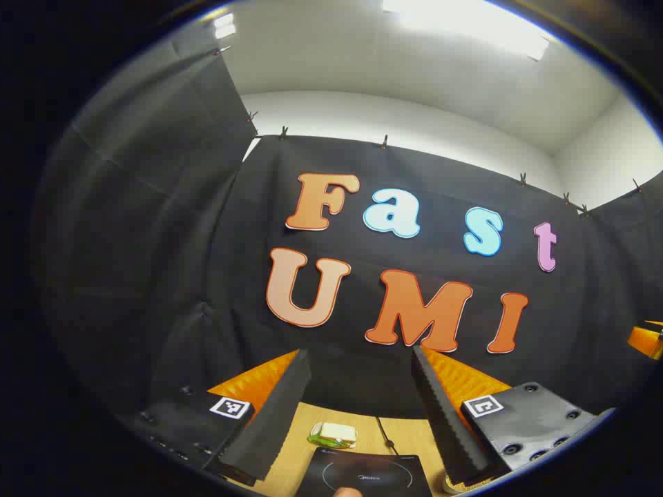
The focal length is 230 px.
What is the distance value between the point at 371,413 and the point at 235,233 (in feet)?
3.276

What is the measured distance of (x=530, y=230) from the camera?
704 mm

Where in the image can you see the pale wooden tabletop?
(321,417)

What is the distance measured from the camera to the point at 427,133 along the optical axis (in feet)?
6.785

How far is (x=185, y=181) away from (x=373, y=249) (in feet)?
2.540

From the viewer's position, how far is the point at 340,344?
27.64 inches

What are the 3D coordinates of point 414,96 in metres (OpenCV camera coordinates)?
(1.040, -2.361, 2.164)

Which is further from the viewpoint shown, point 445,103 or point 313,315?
point 445,103

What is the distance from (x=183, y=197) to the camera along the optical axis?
0.663 metres

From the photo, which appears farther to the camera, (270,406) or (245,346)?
(245,346)

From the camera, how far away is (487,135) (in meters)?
1.959

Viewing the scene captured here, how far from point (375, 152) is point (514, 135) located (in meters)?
2.781

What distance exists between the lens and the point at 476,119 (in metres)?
2.020

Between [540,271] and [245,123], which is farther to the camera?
[245,123]

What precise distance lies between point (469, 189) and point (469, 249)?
34.7 cm

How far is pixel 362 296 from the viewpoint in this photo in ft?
2.418

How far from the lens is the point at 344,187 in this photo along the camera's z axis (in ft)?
3.016

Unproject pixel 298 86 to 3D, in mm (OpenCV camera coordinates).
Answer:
(-650, -2990, 2645)
